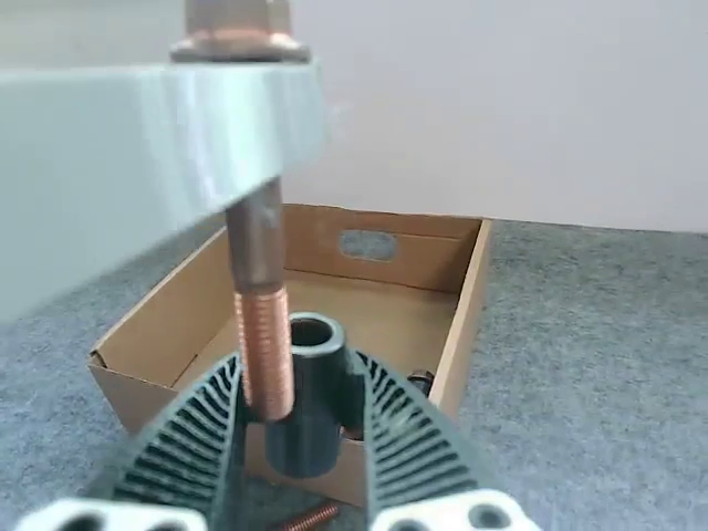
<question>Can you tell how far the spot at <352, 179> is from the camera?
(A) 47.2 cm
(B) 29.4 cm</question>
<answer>(A)</answer>
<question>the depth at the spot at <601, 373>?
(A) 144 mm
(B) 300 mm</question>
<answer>(B)</answer>
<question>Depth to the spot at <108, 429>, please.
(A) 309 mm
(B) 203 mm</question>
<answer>(A)</answer>
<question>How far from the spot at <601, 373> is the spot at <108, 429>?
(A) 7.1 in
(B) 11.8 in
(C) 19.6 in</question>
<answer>(B)</answer>
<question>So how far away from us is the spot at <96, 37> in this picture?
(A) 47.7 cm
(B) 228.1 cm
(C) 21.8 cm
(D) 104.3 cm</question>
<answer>(A)</answer>
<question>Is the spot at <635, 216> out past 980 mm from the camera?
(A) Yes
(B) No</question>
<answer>(B)</answer>
